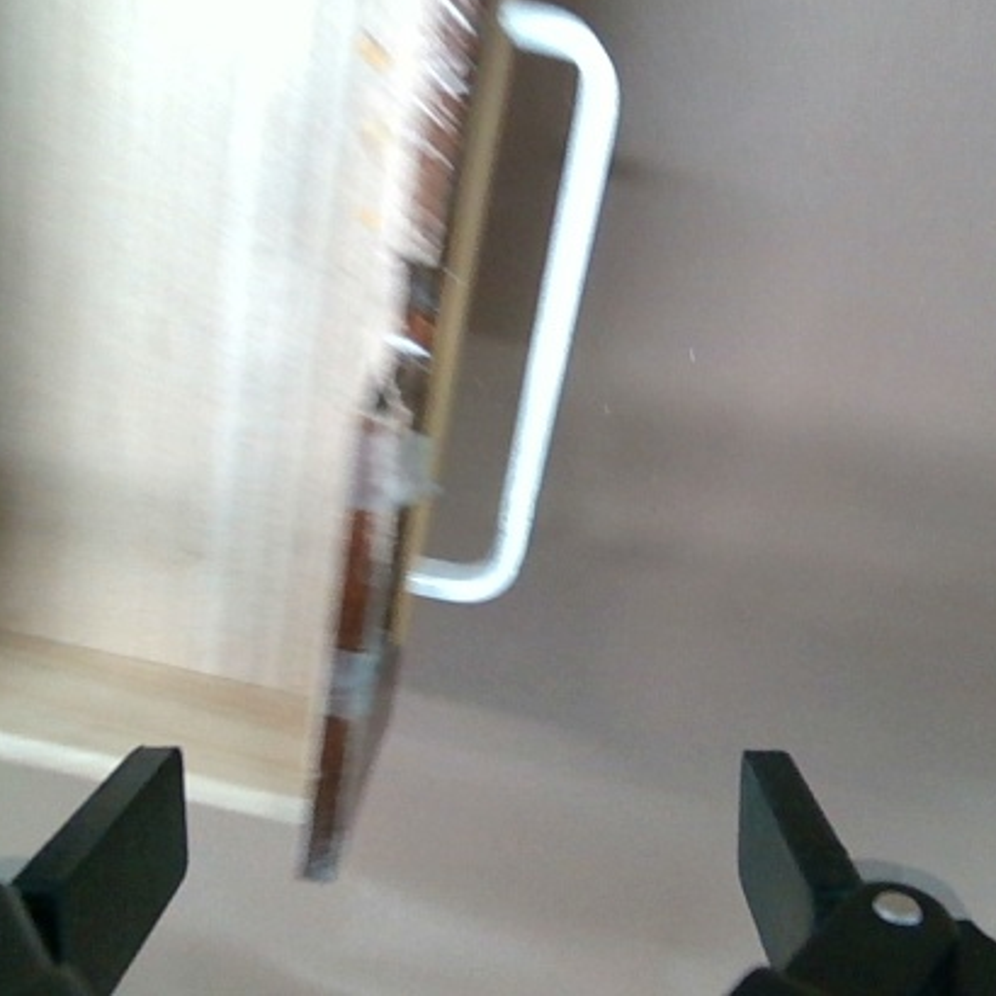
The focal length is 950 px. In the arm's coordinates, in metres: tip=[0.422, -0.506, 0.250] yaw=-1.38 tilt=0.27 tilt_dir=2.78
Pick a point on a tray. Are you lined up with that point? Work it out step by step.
Tray: at (83, 268)
Where the gripper would land: (585, 381)
Gap right in the image ≈ -0.150 m
Gap up in the image ≈ 0.067 m
Image right, in the arm's axes = (cos(yaw), sin(yaw)) = (cos(-1.38), sin(-1.38)) = (0.190, -0.982)
Image up, in the arm's axes = (-sin(yaw), cos(yaw)) = (0.982, 0.190)
Move = gap right × image right + gap up × image up = -0.150 × (0.190, -0.982) + 0.067 × (0.982, 0.190) = (0.037, 0.160) m
New position = tip + move = (0.422, -0.506) + (0.037, 0.160) = (0.459, -0.346) m
Distance to move = √(0.037² + 0.160²) = 0.164 m
Lined up (within 0.02 m)? 0.164 ≥ 0.02, so no
